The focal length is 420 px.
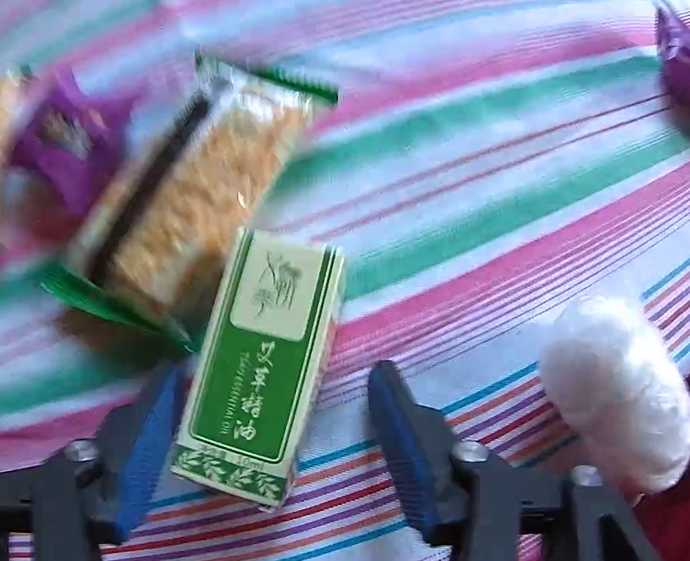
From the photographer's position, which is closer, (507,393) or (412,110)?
(507,393)

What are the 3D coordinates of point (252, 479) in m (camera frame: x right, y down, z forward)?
(-0.022, 0.053, 0.100)

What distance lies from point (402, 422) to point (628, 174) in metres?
0.150

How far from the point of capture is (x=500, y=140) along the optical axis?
0.155 meters

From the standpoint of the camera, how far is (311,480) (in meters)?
0.126

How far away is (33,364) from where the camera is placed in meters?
0.131

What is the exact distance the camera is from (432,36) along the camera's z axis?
0.167 m

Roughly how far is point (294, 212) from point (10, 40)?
0.742 feet

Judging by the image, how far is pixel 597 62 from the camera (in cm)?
16.8

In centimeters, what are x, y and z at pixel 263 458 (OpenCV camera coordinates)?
(-2.0, 4.7, 10.2)

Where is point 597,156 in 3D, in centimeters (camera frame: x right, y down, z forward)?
(11.3, -5.1, 15.6)

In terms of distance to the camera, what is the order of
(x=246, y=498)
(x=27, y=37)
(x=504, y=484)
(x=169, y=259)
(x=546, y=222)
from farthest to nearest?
(x=27, y=37), (x=546, y=222), (x=169, y=259), (x=246, y=498), (x=504, y=484)

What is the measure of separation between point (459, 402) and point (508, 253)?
0.055 m

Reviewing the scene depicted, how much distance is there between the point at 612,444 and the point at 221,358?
12.0cm

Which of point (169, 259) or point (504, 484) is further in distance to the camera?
point (169, 259)

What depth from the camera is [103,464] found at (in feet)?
0.225

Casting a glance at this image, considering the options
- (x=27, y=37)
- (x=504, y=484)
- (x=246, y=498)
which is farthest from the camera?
(x=27, y=37)

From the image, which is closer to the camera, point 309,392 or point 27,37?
point 309,392

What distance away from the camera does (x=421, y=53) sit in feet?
0.540

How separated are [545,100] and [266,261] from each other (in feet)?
0.468

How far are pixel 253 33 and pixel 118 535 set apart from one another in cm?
19.4

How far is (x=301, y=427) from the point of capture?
4.10 inches

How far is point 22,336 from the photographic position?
13.3 centimetres
